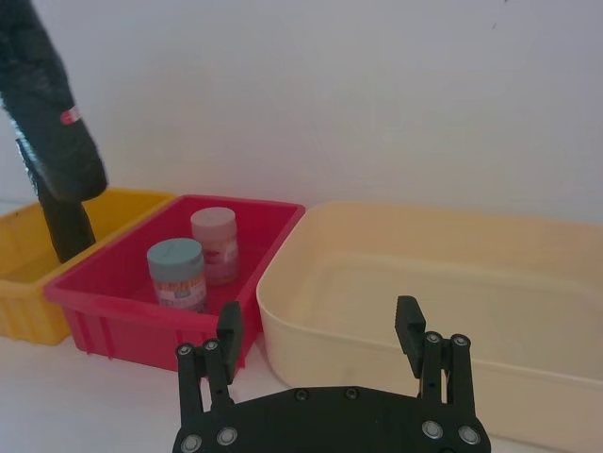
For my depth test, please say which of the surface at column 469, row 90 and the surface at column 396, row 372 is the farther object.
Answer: the surface at column 469, row 90
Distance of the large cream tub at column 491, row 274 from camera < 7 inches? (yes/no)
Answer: no
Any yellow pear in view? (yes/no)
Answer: no
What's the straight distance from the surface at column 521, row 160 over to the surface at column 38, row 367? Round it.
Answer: 22 inches
